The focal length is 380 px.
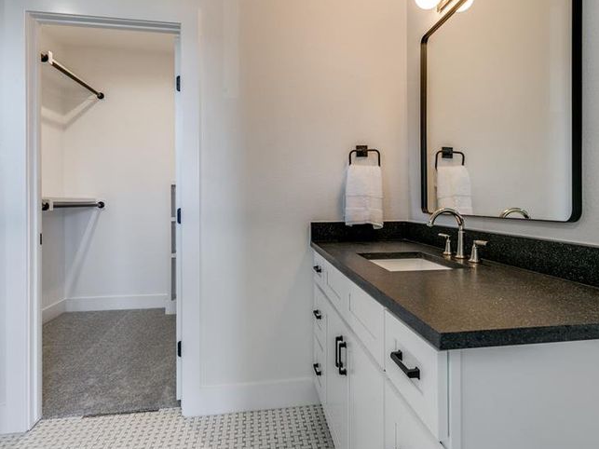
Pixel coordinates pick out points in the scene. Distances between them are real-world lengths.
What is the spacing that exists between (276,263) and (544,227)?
1226 mm

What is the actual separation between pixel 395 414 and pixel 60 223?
11.5 feet

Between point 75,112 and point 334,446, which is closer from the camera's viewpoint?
point 334,446

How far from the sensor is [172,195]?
3.61 meters

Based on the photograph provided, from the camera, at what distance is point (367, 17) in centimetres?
194

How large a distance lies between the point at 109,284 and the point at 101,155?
1164mm

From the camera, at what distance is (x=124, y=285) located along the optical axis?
3.65 m

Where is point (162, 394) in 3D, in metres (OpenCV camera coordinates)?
(-0.71, 0.89, 2.15)

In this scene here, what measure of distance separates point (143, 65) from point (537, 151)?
3431 millimetres

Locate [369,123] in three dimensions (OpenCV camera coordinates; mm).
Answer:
(373, -535, 1979)

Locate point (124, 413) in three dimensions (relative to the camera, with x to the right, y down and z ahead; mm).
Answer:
(-838, 907, 1991)

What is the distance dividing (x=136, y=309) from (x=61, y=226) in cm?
97

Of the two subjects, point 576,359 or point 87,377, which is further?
point 87,377

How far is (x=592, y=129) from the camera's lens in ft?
3.05

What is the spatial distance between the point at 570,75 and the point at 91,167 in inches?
144

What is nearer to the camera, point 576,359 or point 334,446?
point 576,359

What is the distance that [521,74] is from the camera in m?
1.18

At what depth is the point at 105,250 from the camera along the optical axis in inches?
143

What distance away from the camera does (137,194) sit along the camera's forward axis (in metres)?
3.63

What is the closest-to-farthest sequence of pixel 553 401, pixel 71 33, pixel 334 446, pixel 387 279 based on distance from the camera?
pixel 553 401 → pixel 387 279 → pixel 334 446 → pixel 71 33

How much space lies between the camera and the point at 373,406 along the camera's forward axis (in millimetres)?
1038

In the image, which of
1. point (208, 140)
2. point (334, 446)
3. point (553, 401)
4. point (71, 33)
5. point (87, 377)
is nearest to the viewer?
point (553, 401)

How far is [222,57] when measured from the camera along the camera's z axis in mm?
1861
